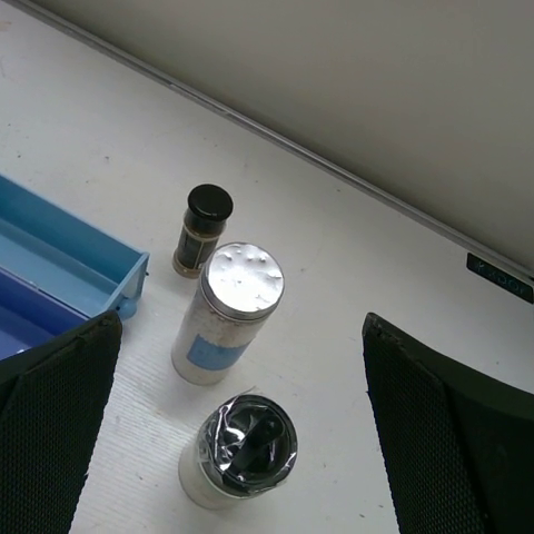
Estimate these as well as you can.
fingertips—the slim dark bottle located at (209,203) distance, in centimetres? I estimate 25 centimetres.
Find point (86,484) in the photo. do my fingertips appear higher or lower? The fingertips are higher in the photo.
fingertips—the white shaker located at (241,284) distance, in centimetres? I estimate 15 centimetres.
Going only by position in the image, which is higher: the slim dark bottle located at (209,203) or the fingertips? In the image, the slim dark bottle located at (209,203) appears higher than the fingertips.
